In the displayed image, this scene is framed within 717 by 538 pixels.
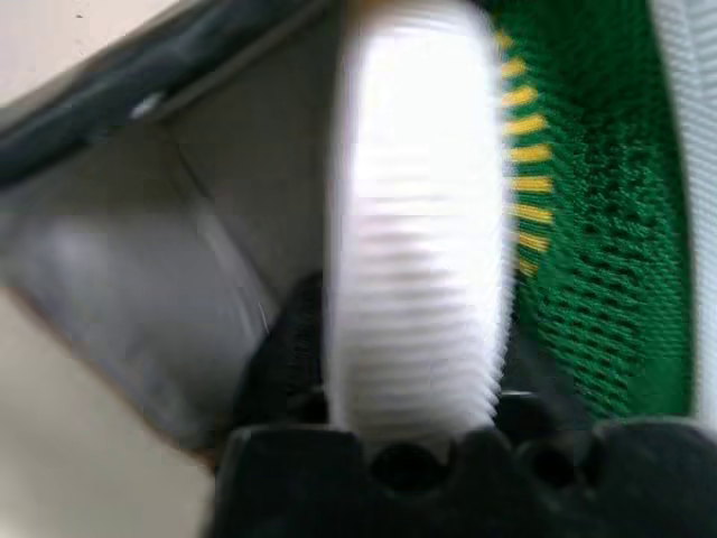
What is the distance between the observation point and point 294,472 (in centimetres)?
5.3

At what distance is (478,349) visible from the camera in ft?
0.240

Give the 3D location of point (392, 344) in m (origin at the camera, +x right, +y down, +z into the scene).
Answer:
(0.006, 0.012, 0.072)

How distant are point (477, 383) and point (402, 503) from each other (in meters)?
0.026

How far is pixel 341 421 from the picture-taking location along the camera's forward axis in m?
0.074

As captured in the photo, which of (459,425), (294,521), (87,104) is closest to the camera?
(294,521)

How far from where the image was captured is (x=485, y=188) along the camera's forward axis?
0.079 metres

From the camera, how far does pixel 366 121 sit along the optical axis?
74mm

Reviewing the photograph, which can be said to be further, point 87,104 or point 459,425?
point 87,104

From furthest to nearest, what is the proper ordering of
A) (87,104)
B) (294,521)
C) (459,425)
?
(87,104) → (459,425) → (294,521)

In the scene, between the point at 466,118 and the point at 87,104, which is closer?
the point at 466,118

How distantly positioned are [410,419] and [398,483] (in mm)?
11

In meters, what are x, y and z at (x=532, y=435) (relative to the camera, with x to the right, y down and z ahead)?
(0.029, 0.028, 0.072)

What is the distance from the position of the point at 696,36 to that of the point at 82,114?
14.5 cm

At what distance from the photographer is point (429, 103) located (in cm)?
7.6

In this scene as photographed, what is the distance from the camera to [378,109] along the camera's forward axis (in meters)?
0.075

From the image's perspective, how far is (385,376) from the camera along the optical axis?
72 mm

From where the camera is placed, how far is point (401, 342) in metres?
0.072

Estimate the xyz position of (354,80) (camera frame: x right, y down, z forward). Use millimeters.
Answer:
(0, -32, 75)

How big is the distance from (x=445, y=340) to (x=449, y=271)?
0.038ft

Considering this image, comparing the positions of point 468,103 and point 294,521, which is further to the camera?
point 468,103

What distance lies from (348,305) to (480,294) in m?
0.023
